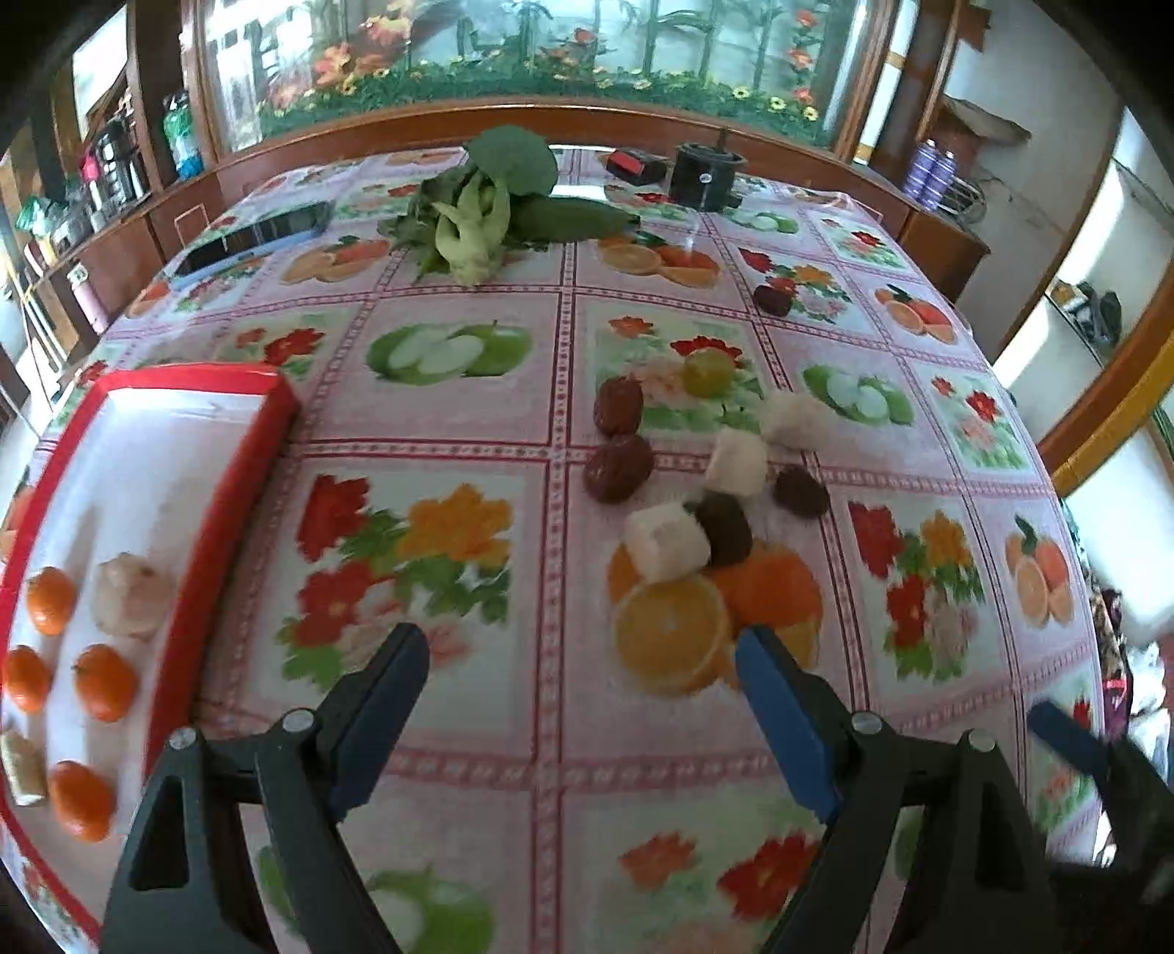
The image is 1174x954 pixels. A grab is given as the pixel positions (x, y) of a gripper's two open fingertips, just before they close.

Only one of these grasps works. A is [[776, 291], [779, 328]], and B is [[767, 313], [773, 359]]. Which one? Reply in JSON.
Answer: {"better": "A", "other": "misses"}

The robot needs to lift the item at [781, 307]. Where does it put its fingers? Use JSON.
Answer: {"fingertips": [[720, 284], [819, 326]]}

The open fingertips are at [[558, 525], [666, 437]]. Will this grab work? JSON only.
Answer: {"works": true}

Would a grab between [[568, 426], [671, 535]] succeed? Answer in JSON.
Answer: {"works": false, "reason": "blocked"}

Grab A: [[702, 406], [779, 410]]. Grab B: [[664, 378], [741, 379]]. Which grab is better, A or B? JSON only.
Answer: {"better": "B", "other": "misses"}

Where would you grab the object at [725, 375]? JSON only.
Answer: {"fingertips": [[652, 385], [751, 375]]}

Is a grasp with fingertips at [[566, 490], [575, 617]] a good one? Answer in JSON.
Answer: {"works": false, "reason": "misses"}

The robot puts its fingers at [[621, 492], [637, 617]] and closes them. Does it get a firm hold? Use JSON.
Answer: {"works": false, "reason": "blocked"}

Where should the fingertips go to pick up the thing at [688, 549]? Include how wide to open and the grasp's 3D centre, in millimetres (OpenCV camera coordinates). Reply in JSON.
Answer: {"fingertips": [[599, 515], [723, 589]], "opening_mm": 53, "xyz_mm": [29, 17, 161]}

